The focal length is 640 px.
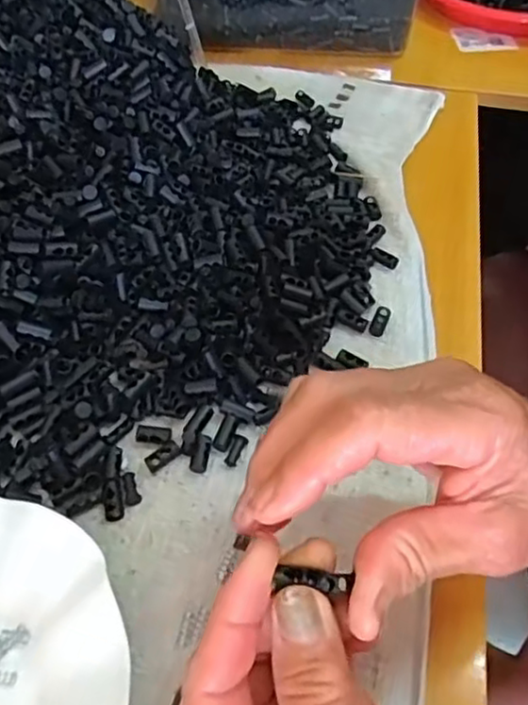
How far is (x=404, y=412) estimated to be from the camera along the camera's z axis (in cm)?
20.7

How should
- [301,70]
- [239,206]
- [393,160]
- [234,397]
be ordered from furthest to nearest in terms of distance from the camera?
[301,70] > [393,160] > [239,206] > [234,397]

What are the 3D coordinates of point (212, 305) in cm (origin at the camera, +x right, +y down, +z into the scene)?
(-3.0, -2.8, 37.4)

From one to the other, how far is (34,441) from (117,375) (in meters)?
0.055

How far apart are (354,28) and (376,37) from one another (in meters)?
0.022

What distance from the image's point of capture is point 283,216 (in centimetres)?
40.1

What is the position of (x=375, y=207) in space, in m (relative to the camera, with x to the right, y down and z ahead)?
(0.079, -0.103, 0.442)

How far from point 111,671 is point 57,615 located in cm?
3.6

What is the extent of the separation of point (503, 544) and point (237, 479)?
15.2 centimetres

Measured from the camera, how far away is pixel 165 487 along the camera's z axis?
13.35 inches

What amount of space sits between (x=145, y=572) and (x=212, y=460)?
61 millimetres

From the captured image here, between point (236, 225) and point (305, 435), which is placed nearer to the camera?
point (305, 435)

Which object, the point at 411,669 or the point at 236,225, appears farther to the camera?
the point at 236,225

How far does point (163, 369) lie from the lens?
0.359 meters

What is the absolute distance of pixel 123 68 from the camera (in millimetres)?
429

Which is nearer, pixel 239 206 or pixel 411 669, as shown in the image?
pixel 411 669

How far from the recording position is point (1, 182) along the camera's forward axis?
390mm

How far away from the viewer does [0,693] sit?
28.6 centimetres

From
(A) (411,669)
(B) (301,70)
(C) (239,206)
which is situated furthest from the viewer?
(B) (301,70)

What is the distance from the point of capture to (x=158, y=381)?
1.176 feet

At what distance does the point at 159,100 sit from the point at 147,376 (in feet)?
0.663

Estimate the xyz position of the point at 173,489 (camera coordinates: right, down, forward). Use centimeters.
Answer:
(-4.5, 6.8, 33.8)

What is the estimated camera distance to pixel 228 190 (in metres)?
0.417
